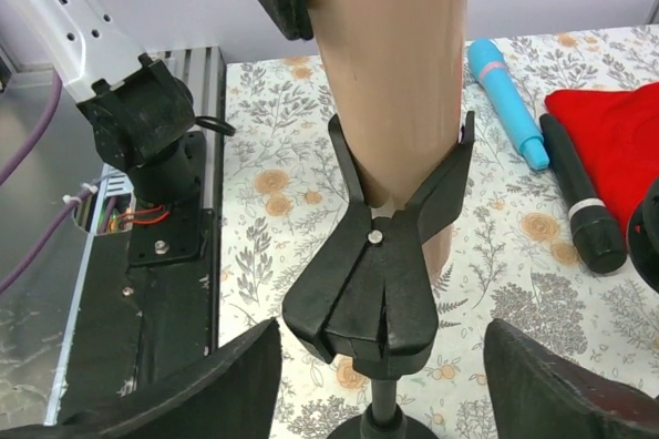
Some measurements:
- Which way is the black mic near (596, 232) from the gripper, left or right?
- Right.
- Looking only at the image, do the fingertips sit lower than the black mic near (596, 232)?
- Yes.
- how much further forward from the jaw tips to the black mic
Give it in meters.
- 0.238 m.
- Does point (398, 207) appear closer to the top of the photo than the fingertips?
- Yes.
